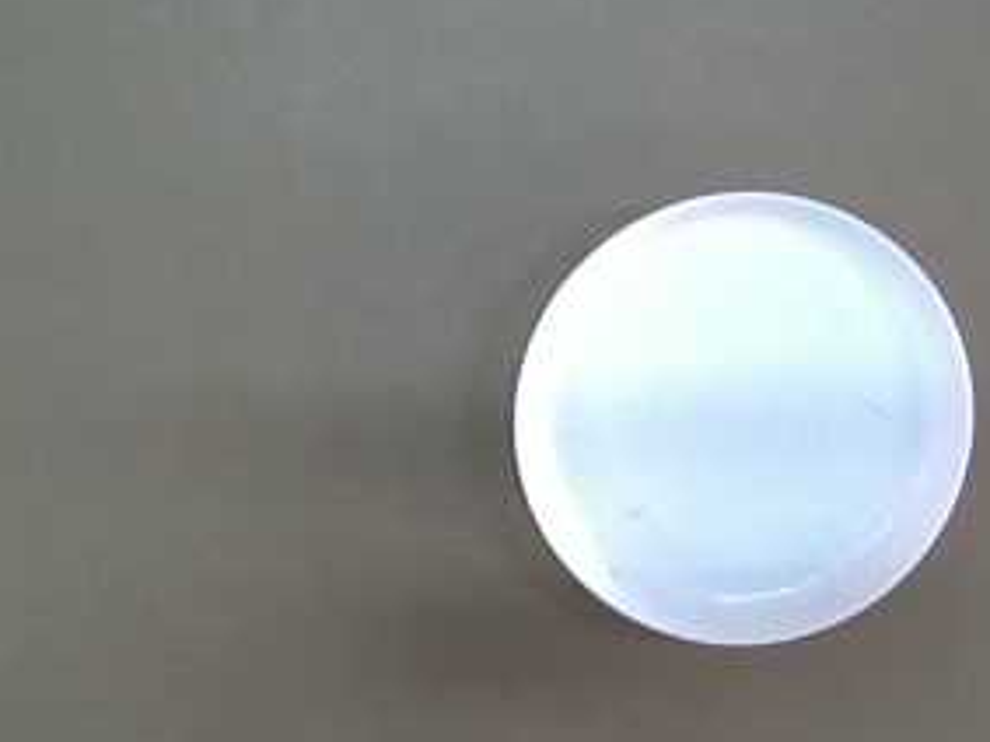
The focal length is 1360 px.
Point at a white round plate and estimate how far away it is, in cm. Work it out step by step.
Position in the image: (743, 393)
Opposite edges: (515, 418), (970, 418)
Span in the image = 970 − 515 = 455 px
Actual span ≈ 18.3 cm
Distance from the camera = focal length × actual span / span in the image = 1360 × 18.3 / 455 = 54.7 cm
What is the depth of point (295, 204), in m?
0.542
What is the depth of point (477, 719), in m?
0.581
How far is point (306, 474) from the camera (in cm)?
56.1
